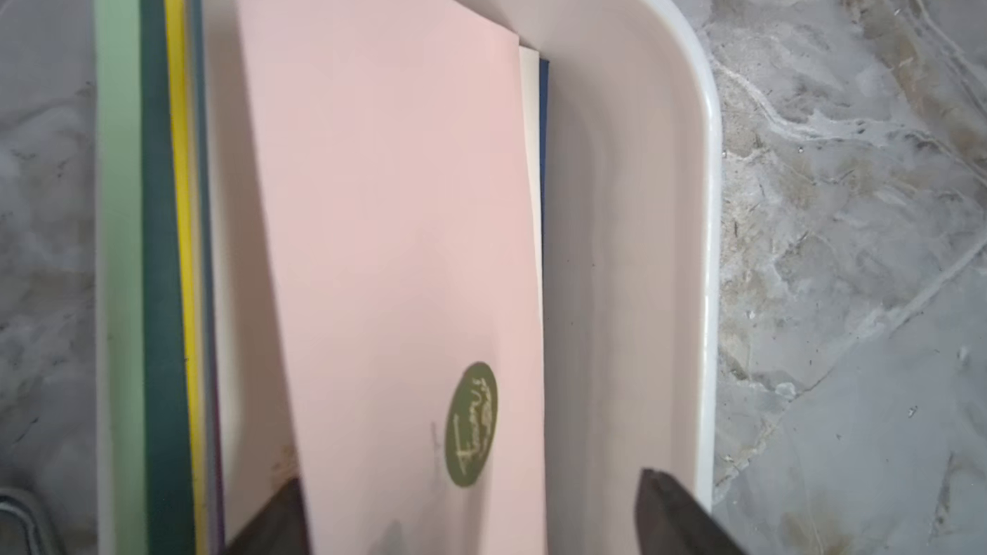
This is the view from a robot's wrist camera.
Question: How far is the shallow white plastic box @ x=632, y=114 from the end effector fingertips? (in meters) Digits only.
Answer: 0.109

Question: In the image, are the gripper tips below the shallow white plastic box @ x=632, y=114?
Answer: yes

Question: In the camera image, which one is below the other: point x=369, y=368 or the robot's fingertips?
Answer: the robot's fingertips

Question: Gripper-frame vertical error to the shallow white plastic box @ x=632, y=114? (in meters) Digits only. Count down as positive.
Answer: -0.052

